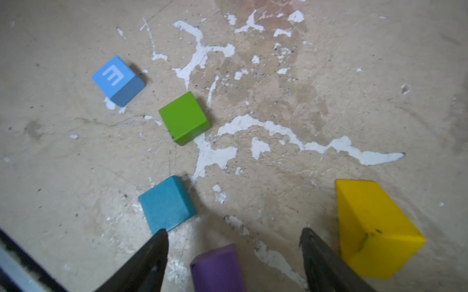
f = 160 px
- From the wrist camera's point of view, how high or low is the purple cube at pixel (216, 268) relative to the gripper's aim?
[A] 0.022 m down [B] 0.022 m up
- [A]
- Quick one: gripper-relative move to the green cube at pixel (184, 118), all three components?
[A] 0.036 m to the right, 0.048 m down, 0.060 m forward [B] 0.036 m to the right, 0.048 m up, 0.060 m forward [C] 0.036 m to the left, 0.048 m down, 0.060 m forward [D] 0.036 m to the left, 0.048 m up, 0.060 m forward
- [D]
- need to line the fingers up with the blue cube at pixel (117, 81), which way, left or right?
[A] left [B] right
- [A]
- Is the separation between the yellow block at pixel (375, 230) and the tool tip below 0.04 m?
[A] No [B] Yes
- [A]
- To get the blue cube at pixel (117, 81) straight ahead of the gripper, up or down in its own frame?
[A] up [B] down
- [A]
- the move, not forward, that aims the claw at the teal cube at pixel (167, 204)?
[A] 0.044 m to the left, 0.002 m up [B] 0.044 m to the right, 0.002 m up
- [A]
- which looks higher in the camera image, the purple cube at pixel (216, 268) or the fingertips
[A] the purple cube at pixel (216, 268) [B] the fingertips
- [B]
